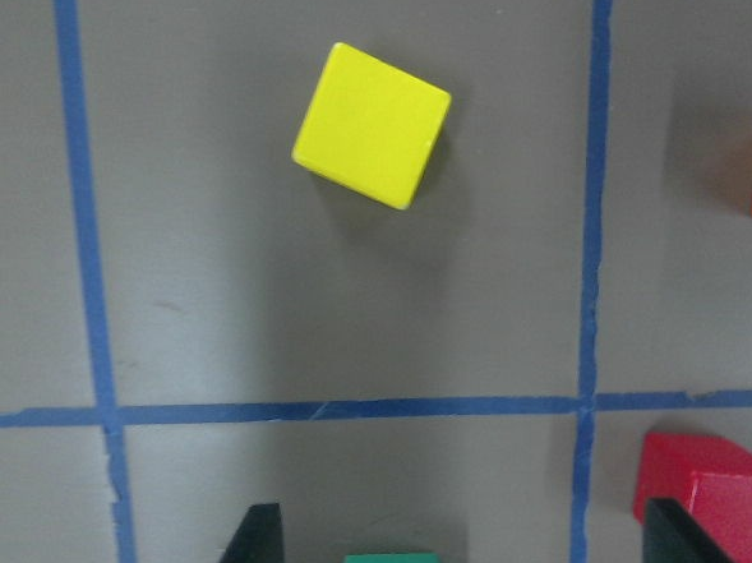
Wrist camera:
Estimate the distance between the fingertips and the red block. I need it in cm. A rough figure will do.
19 cm

